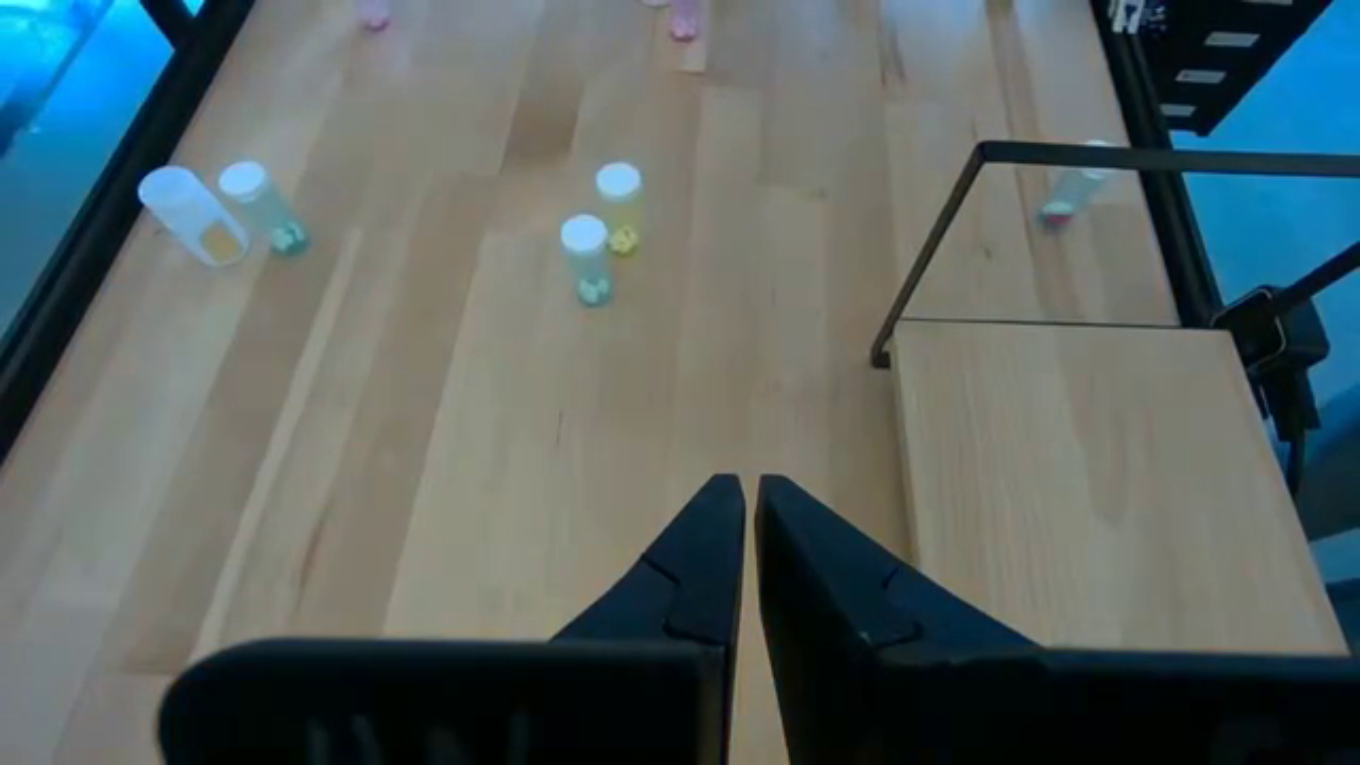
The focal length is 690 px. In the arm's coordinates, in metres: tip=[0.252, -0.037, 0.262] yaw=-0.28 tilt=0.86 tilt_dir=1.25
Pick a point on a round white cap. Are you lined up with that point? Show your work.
Round white cap: pixel (617, 179)
Where the gripper would land if it went straight down: (687, 688)
Error right in the picture ≈ -0.044 m
Error up in the picture ≈ 0.278 m
Picture right, in the arm's axes = (cos(yaw), sin(yaw)) = (cos(-0.28), sin(-0.28)) = (0.961, -0.276)
Picture up, in the arm's axes = (-sin(yaw), cos(yaw)) = (0.276, 0.961)
Move = error right × picture right + error up × picture up = -0.044 × (0.961, -0.276) + 0.278 × (0.276, 0.961) = (0.034, 0.279) m
Goal = tip + move = (0.252, -0.037) + (0.034, 0.279) = (0.286, 0.242) m
Distance to move = √(0.034² + 0.279²) = 0.281 m
Lined up (within 0.02 m)? 0.281 ≥ 0.02, so no
